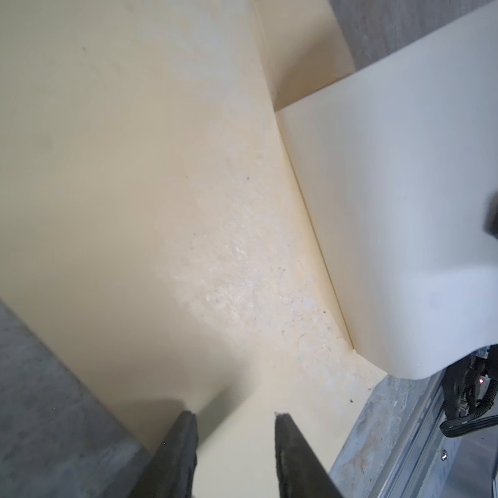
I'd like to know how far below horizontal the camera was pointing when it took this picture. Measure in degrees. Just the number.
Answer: 50
